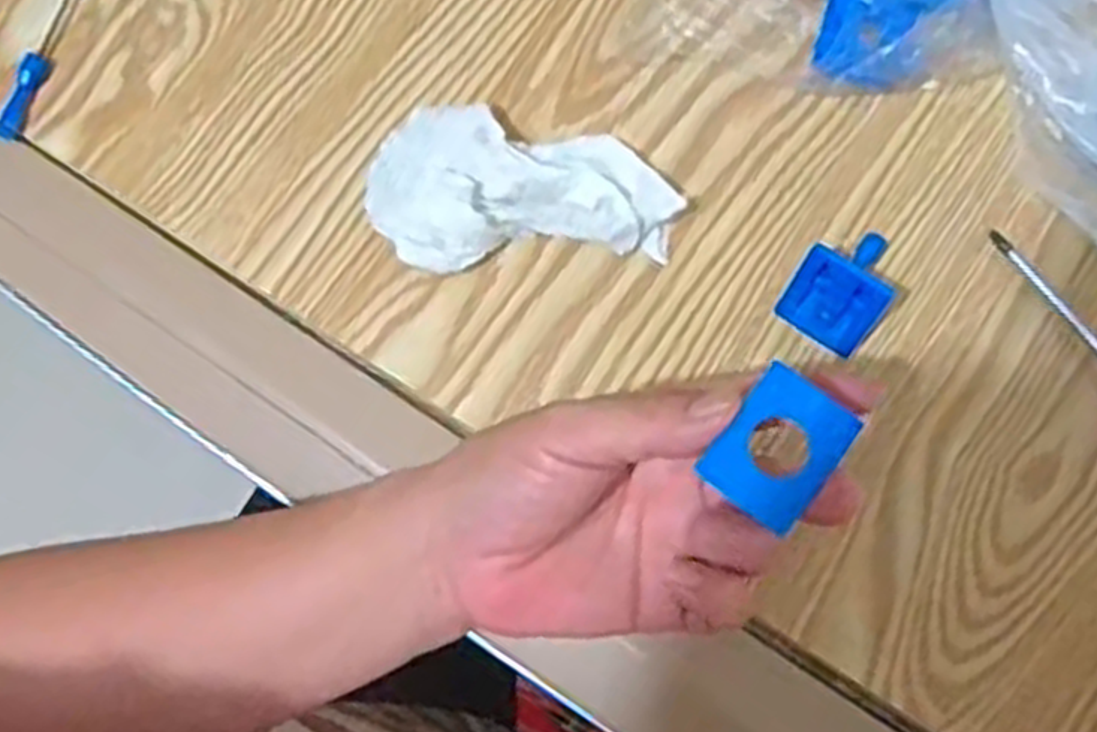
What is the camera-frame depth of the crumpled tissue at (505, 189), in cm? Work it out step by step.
Opposite edges: (362, 208), (682, 194)
Physical size across the view ≈ 12.7 cm
Size in pixels = √((682 − 362)² + (208 − 194)²) = 320 px
Focal length ≈ 1120 px
Distance = focal length × physical size / size in pixels = 1120 × 12.7 / 320 = 44.5 cm
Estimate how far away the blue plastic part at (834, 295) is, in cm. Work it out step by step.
Opposite edges: (879, 233), (809, 342)
Physical size across the view ≈ 4.9 cm
Size in pixels = √((879 − 809)² + (342 − 233)²) = 130 px
Distance = focal length × physical size / size in pixels = 1120 × 4.9 / 130 = 42.2 cm
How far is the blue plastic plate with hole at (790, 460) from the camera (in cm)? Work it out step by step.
Opposite edges: (827, 386), (737, 512)
Physical size across the view ≈ 4.4 cm
Size in pixels = √((827 − 737)² + (512 − 386)²) = 155 px
Distance = focal length × physical size / size in pixels = 1120 × 4.4 / 155 = 31.8 cm
